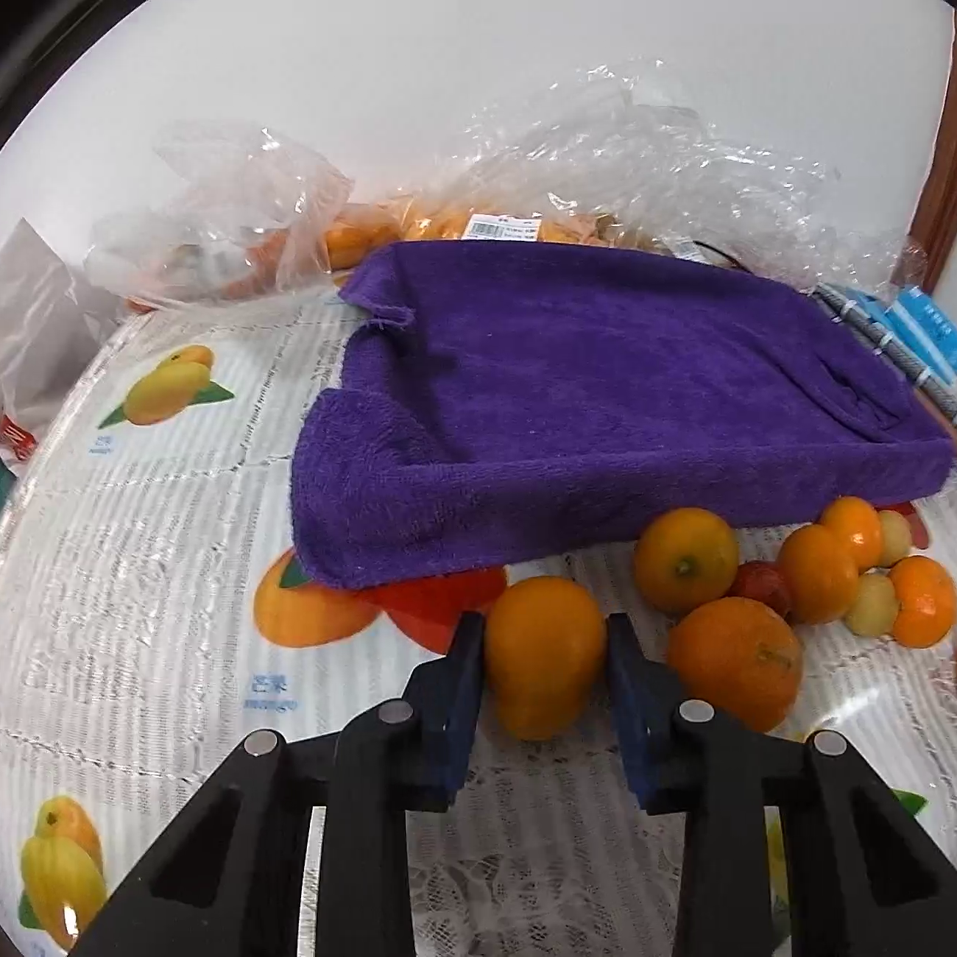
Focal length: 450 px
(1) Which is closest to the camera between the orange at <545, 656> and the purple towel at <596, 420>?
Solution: The orange.
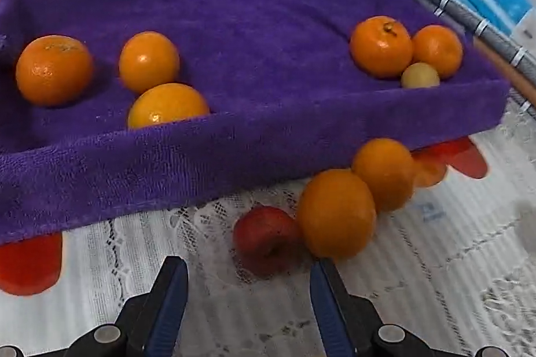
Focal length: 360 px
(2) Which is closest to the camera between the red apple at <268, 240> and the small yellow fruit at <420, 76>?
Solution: The red apple.
